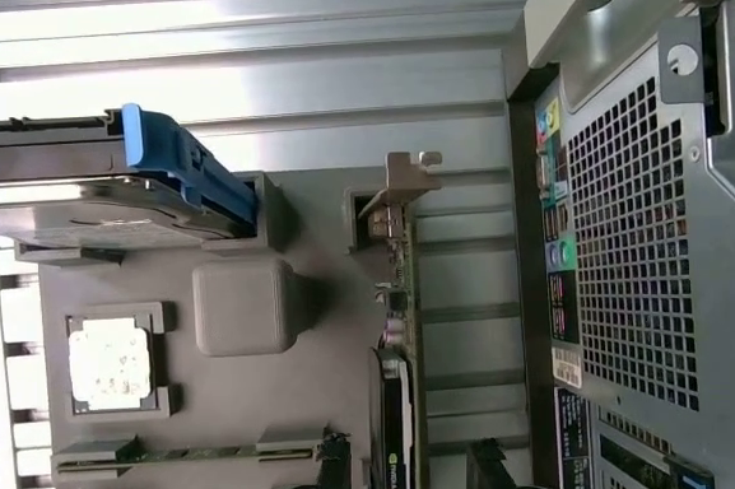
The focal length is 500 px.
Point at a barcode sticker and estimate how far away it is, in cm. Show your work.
Position in the image: (566, 361)
Endpoints: (566, 350), (566, 383)
Size in the image = 383 - 350 = 33 px
Physical size ≈ 1.8 cm
Depth = focal length * physical size / size in the image = 500 * 1.8 / 33 = 27.3 cm
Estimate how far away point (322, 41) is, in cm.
29.0
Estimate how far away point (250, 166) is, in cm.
29.2
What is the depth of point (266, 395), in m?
0.29
